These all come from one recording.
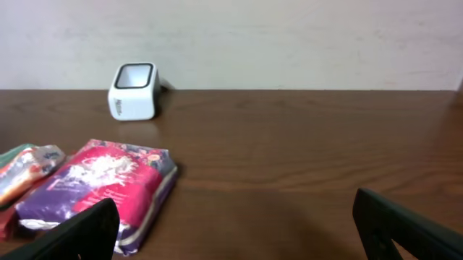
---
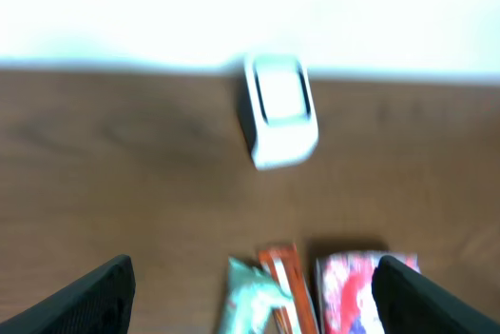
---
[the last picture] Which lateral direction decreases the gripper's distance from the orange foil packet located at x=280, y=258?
right

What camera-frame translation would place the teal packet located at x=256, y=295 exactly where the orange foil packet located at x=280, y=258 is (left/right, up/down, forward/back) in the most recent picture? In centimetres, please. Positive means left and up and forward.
[-2.9, 1.8, 6.4]

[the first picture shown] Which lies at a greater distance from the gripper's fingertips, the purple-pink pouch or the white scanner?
white scanner

